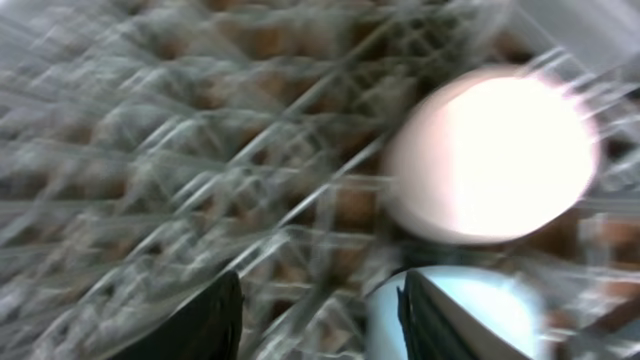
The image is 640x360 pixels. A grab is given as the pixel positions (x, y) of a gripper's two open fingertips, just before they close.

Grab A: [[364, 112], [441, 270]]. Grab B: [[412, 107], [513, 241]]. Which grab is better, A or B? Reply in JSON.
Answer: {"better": "B", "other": "slips"}

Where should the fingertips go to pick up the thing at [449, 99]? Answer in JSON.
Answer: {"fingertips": [[436, 82], [504, 254]]}

